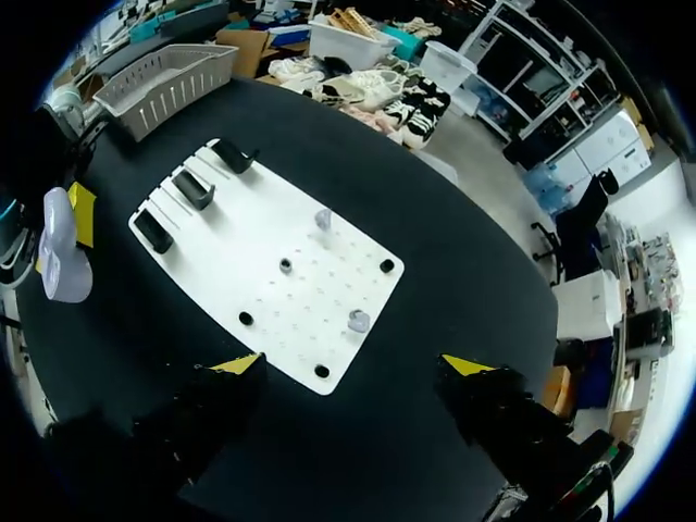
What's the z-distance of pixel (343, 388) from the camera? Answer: 19.8 cm
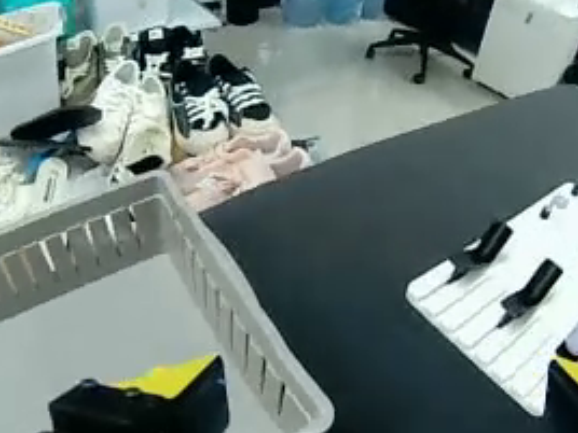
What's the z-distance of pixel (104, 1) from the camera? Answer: 114.2 cm
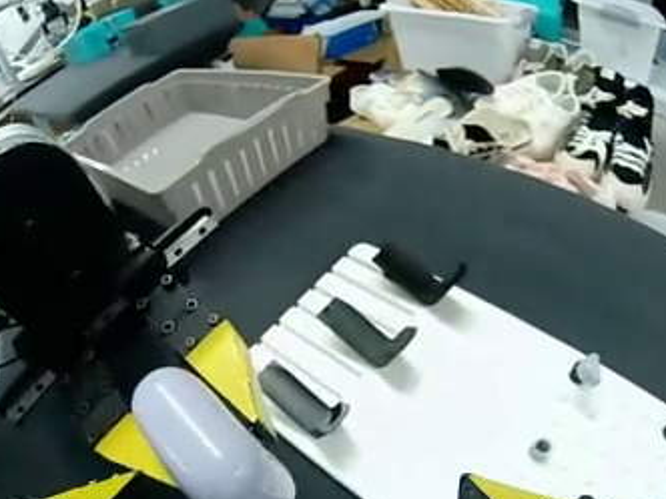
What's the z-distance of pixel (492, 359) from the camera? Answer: 25.5 cm
